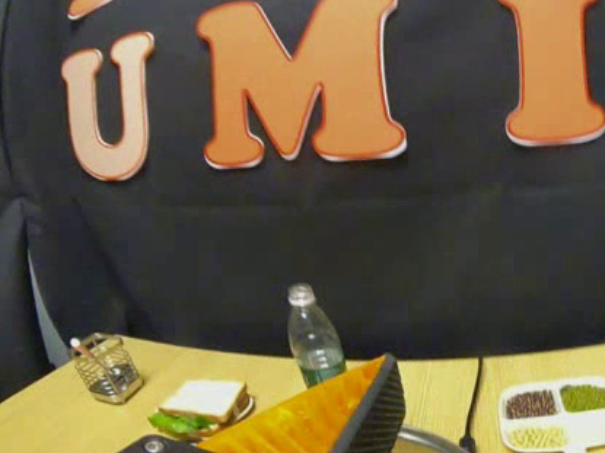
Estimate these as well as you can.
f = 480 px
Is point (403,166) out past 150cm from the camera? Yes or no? no
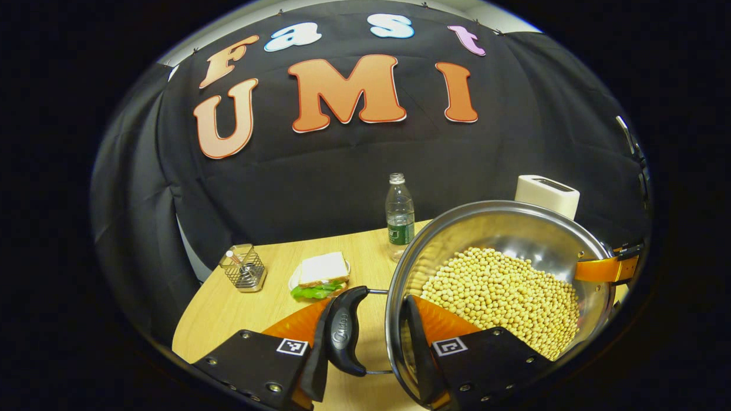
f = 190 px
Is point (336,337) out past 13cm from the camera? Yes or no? no
